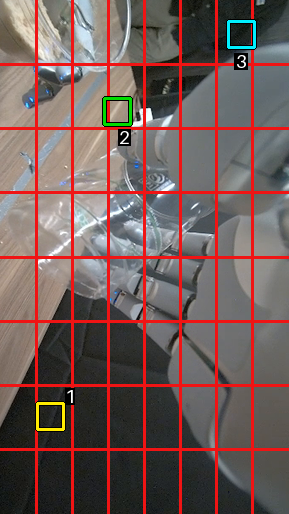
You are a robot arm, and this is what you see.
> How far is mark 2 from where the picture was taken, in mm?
705
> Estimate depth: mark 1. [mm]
459
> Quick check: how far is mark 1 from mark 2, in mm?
965
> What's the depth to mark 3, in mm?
1211
